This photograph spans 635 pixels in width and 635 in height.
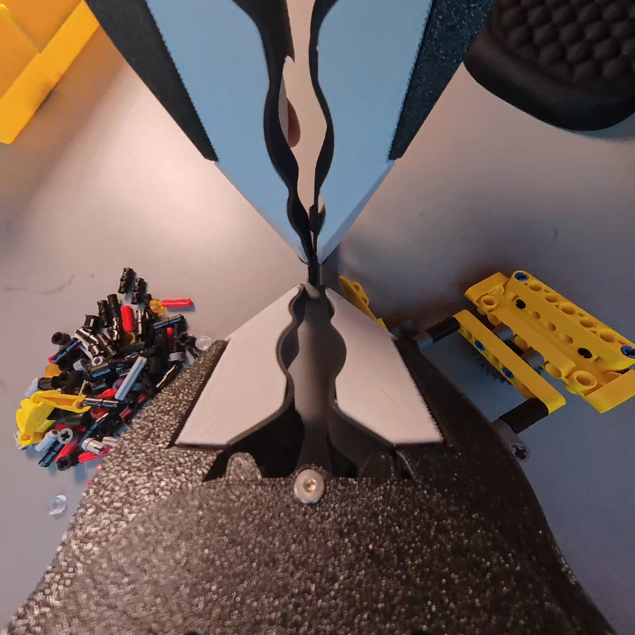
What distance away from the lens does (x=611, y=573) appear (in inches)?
4.77

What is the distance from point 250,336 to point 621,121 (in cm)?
27.5

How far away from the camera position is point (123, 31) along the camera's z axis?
63 millimetres

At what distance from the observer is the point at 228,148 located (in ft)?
0.278

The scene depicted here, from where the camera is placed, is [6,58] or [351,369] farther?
[6,58]

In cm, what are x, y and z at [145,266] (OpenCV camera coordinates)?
(-10.6, -3.2, 16.4)

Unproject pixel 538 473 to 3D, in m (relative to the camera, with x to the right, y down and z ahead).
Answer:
(0.109, 0.077, 0.132)

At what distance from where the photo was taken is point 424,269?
15.8 cm

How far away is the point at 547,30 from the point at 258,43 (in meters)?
0.227

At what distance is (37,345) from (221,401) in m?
0.158

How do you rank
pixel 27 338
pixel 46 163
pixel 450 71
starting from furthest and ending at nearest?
pixel 46 163 → pixel 27 338 → pixel 450 71

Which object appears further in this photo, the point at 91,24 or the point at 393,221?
the point at 91,24

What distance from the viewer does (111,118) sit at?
0.626 feet

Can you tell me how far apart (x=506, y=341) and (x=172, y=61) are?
160 mm

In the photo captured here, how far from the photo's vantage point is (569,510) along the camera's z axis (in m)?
0.128

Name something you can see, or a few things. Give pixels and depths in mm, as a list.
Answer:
- yellow bin (31, 68): 176 mm
- yellow beam assembly (550, 343): 119 mm

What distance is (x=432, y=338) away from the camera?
0.439 feet

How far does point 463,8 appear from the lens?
0.187ft
